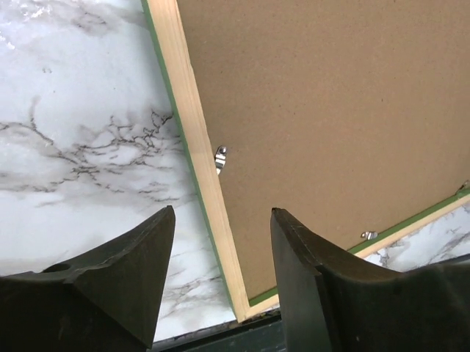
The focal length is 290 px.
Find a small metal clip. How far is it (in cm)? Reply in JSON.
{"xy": [221, 154], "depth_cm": 21.5}
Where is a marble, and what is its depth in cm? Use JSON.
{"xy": [93, 160], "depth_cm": 18.1}
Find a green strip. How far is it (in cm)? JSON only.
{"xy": [156, 43], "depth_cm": 16.3}
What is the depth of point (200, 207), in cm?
22.6
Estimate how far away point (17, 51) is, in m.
0.144
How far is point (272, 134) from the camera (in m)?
0.227
